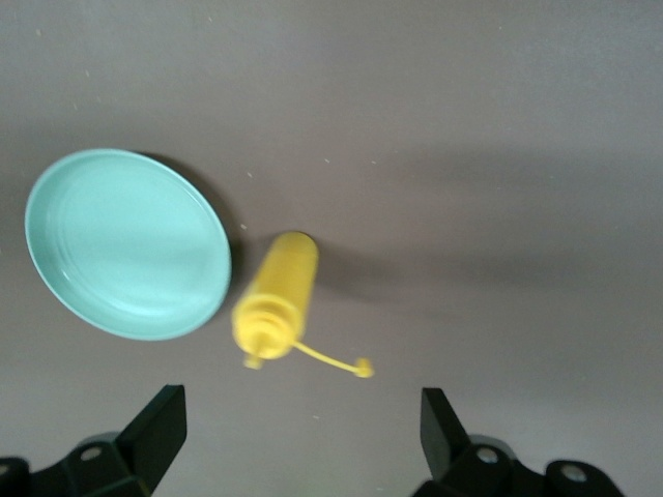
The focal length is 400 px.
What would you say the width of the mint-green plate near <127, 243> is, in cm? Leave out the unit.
20.1
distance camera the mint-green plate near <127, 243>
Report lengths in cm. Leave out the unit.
40.6
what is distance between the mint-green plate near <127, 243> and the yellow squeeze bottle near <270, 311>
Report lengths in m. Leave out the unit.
0.225
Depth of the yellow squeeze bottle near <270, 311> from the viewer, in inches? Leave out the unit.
10.4
